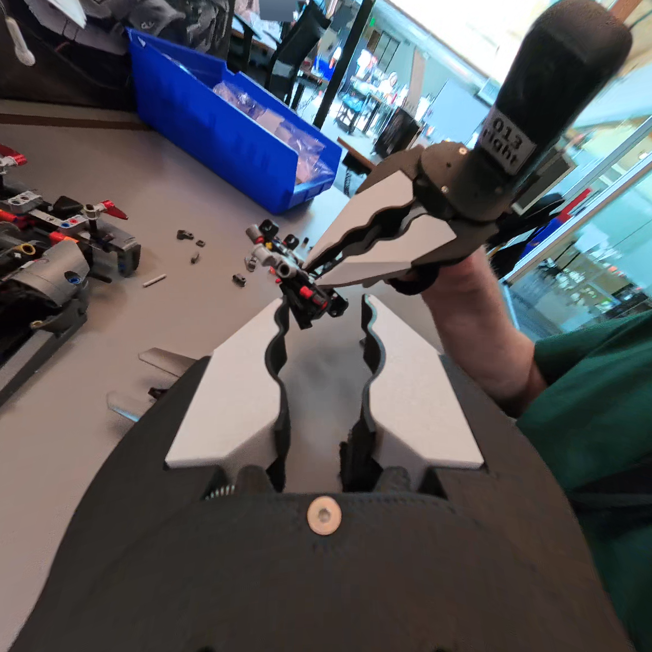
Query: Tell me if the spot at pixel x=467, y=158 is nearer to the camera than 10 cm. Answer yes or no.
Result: No.
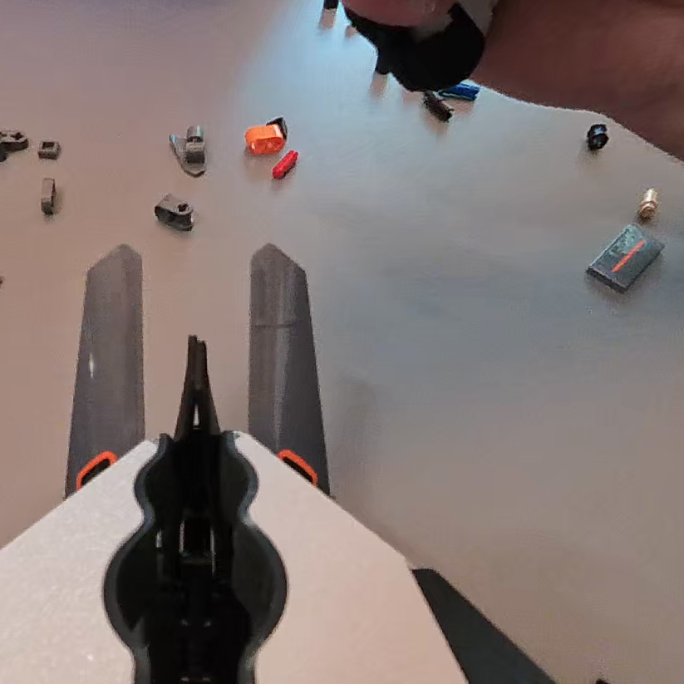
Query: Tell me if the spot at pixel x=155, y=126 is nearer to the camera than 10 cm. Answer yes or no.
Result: No.
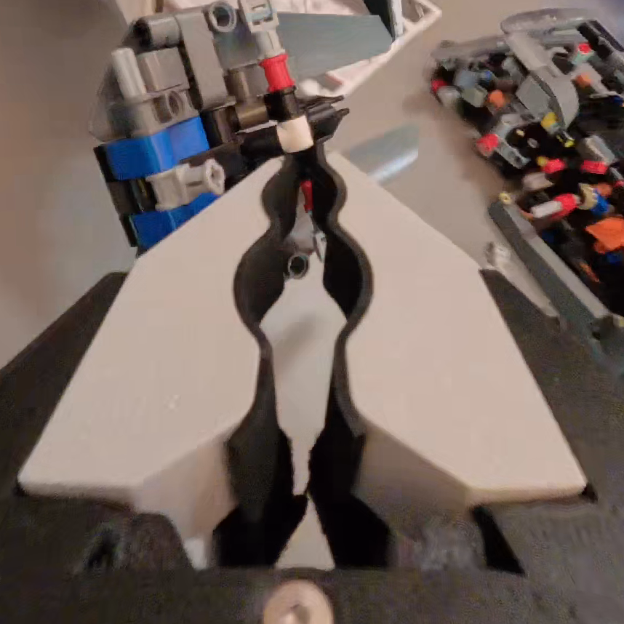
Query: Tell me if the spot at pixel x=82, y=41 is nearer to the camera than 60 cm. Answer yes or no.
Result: Yes.
